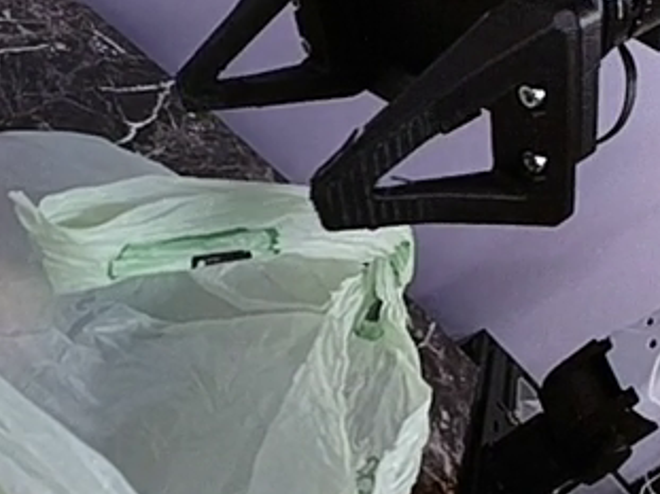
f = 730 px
Estimate depth: the point at [200, 124]. In cm, please. Round it. Say it as you would aloud.
sixty-five centimetres
Quick one: depth of the point at [342, 219] in cm? Round it. Say it as you would aloud.
nineteen centimetres
Could you check which is nearer to the camera, the point at [90, 56] or the point at [525, 338]?
the point at [90, 56]
What's farther from the viewpoint: the point at [508, 478] or the point at [603, 30]?
the point at [508, 478]
Could you work out the distance between the point at [90, 56] and the point at [200, 124] in cm? Round it. Say it as you would aloud.
twelve centimetres
i need the depth for the point at [113, 130]
In cm, please. Round it. Say it as you would aloud.
fifty-five centimetres
